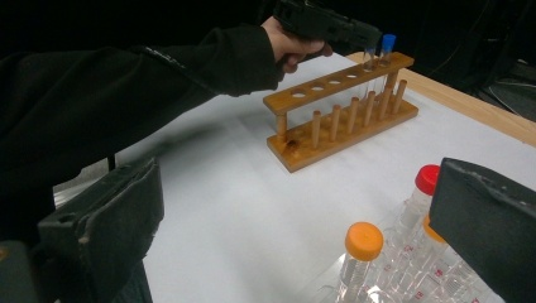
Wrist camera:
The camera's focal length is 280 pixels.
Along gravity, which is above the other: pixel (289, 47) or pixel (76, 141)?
Pixel (289, 47)
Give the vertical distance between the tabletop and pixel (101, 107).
About 131 mm
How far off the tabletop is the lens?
About 269 mm
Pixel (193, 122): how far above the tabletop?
About 0 mm
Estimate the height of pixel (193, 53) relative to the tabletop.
About 150 mm
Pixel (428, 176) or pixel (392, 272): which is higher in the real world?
Pixel (428, 176)
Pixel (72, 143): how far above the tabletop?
About 109 mm
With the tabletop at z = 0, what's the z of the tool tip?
About 189 mm
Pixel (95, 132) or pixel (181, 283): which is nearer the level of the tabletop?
Pixel (181, 283)
